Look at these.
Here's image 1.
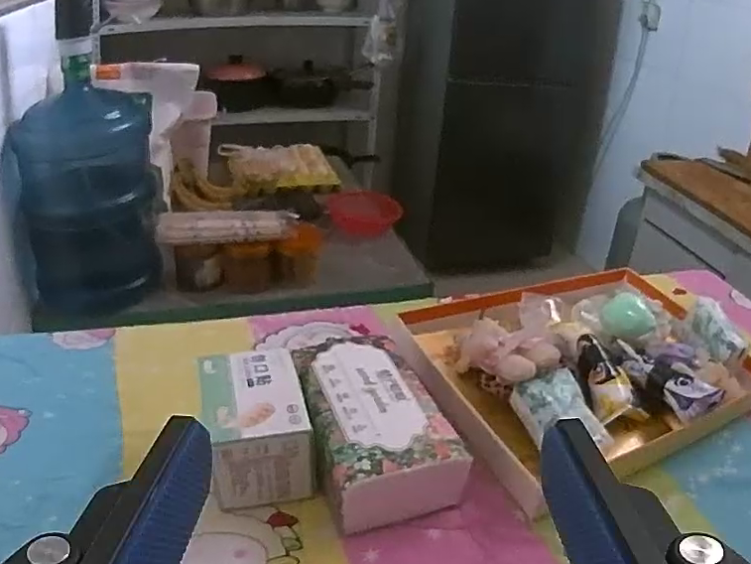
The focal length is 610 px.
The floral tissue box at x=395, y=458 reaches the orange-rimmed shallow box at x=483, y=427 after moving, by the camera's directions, 6cm to the right, 0cm up and 6cm forward.
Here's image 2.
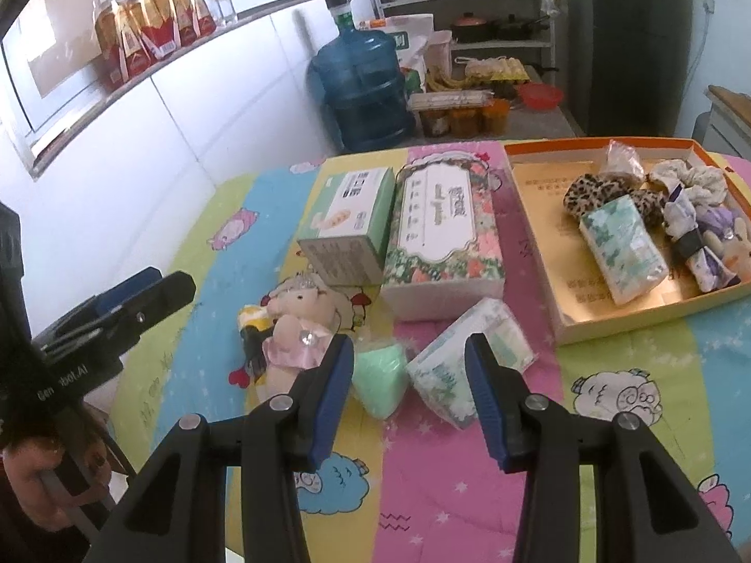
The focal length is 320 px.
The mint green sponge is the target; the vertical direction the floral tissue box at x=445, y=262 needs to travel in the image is down.
